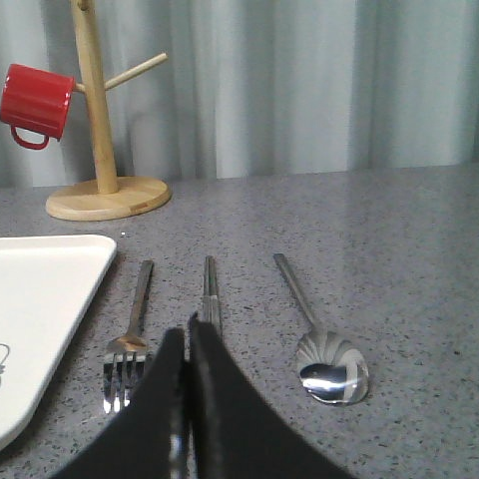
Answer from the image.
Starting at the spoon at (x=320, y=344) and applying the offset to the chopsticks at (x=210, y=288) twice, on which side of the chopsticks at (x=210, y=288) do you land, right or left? Left
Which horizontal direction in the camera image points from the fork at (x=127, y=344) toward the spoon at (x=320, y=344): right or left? Right
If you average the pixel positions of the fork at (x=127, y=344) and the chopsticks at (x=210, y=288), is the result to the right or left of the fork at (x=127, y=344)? Right
